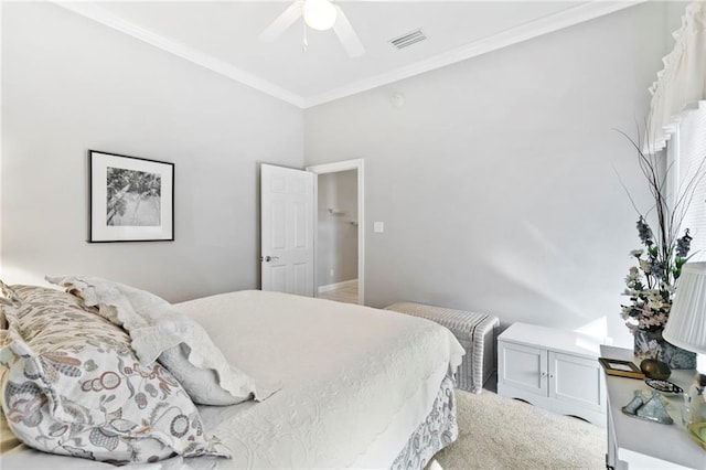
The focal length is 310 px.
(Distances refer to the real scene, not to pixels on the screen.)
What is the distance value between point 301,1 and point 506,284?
106 inches

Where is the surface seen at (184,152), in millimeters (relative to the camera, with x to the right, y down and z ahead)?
(-1639, -800, 3002)

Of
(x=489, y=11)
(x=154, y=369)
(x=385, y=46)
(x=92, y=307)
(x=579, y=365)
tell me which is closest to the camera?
(x=154, y=369)

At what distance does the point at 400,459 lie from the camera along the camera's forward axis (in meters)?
1.34

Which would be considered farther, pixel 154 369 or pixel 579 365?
pixel 579 365

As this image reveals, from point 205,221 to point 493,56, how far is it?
3221 millimetres

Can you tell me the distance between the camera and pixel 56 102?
89.4 inches

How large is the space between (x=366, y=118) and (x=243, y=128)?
4.70 feet

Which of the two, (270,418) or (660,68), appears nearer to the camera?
(270,418)

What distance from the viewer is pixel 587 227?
2.43 metres

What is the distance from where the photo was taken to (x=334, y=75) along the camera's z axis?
11.5 feet

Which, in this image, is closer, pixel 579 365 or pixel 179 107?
pixel 579 365

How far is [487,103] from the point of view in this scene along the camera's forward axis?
2.91 metres

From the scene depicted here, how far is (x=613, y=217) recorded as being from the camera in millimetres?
2328

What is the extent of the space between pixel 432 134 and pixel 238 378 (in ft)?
9.75

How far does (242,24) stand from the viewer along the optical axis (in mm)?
2623

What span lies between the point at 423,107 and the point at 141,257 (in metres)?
3.09

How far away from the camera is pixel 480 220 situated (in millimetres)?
2943

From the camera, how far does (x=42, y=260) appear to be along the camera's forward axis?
2.21m

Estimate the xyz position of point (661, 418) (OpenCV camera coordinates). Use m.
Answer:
(1.00, 0.60, 1.00)

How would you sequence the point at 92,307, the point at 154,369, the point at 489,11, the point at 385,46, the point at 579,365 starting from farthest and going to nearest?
the point at 385,46, the point at 489,11, the point at 579,365, the point at 92,307, the point at 154,369

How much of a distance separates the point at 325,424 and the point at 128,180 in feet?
8.84

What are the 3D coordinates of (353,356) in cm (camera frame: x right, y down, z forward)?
(0, 50, 127)
